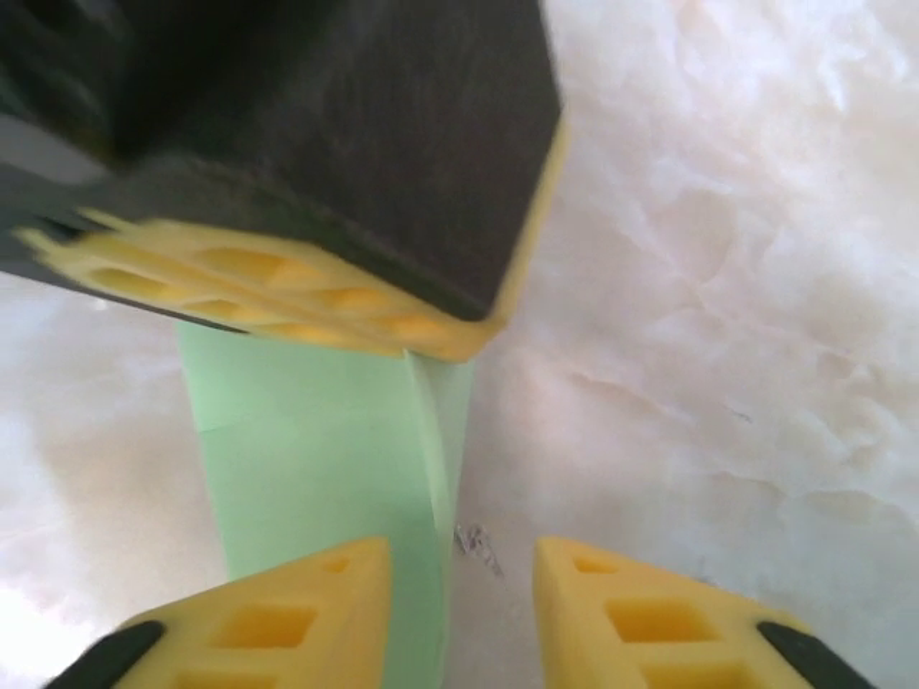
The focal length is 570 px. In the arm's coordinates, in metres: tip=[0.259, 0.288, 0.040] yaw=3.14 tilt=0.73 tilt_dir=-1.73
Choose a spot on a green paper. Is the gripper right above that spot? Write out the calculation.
Green paper: pixel (333, 445)
Spot straight below the gripper: (446, 552)
Error right in the image ≈ -0.024 m
Error up in the image ≈ 0.022 m
Image right, in the arm's axes = (cos(yaw), sin(yaw)) = (cos(3.14), sin(3.14)) = (-1.000, 0.002)
Image up, in the arm's axes = (-sin(yaw), cos(yaw)) = (-0.002, -1.000)
Move = error right · image right + error up · image up = -0.024 · (-1.000, 0.002) + 0.022 · (-0.002, -1.000) = (0.024, -0.022) m
New position = tip + move = (0.259, 0.288) + (0.024, -0.022) = (0.283, 0.266) m
Distance to move = √(0.024² + (-0.022)²) = 0.033 m
Lined up (within 0.02 m)? 0.033 ≥ 0.02, so no
